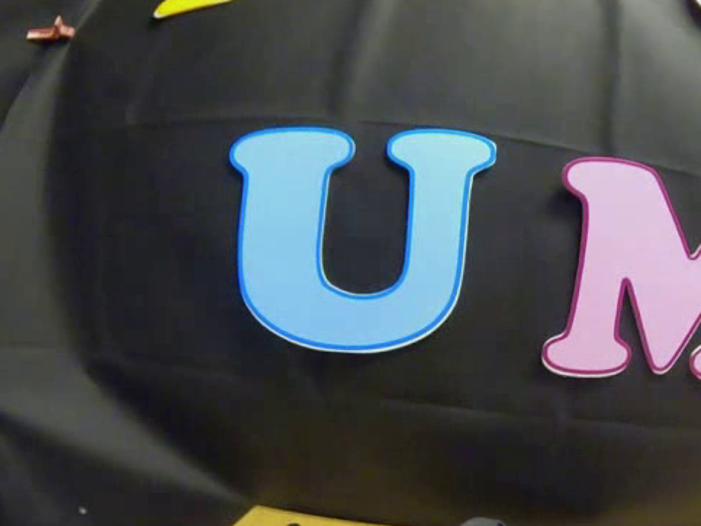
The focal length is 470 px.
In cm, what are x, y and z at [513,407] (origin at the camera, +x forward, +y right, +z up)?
(52.7, 20.0, -20.4)

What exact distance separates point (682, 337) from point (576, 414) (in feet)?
0.590

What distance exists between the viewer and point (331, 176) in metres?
0.579

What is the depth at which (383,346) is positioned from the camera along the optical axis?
1.836ft

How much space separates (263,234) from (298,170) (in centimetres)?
10.0

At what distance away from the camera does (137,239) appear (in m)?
0.659

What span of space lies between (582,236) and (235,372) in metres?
0.499

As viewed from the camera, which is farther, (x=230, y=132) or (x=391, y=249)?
(x=230, y=132)

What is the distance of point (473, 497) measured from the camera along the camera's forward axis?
56.4 centimetres

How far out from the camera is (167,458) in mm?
685

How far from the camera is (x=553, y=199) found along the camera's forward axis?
1.679ft

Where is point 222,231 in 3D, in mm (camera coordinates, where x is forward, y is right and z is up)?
(619, -174, 53)

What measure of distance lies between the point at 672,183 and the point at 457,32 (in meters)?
0.358

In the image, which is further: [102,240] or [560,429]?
[102,240]

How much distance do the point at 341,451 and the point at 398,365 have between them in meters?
0.178

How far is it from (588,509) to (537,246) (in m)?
0.437

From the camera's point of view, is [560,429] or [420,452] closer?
[560,429]

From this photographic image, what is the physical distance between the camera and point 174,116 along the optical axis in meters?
0.648

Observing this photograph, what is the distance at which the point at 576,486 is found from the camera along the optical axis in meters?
0.513

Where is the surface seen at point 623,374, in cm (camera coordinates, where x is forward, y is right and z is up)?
(48.4, 33.3, -14.8)

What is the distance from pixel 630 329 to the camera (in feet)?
1.575
